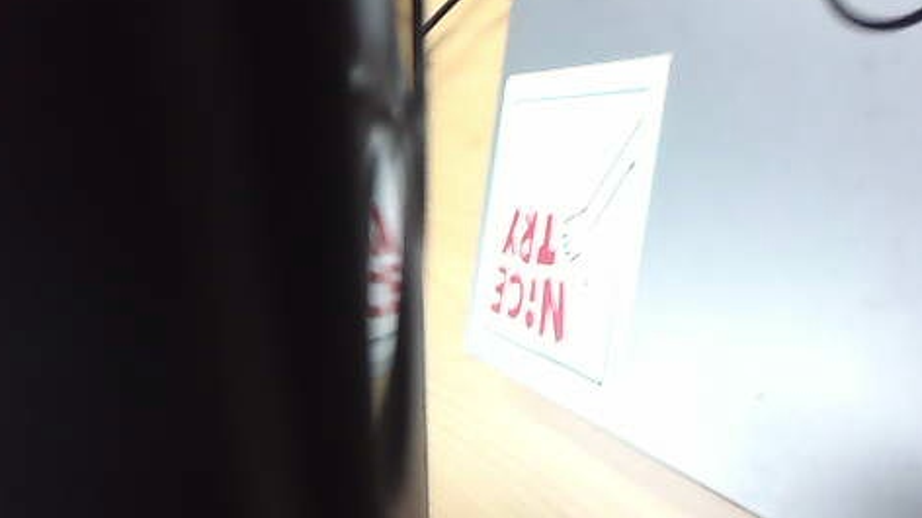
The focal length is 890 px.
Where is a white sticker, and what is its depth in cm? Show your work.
Pixel: (579, 128)
Endpoints: (538, 390), (588, 65)
Apparent size = sqrt((588 - 538)^2 + (390 - 65)^2) = 329 px
True size: about 9.4 cm
Distance from the camera = focal length * true size / apparent size = 890 * 9.4 / 329 = 25.4 cm
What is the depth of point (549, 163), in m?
0.265
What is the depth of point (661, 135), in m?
0.216
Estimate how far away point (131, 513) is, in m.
0.065
